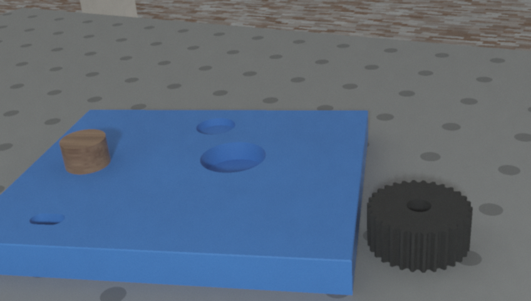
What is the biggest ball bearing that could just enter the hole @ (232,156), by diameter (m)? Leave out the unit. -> 0.04
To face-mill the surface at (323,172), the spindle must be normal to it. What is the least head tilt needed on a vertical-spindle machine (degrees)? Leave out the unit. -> 0
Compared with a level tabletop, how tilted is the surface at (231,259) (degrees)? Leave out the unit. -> 90
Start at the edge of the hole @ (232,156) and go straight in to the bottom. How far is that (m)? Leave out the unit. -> 0.01
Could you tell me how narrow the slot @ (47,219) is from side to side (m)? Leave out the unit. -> 0.01
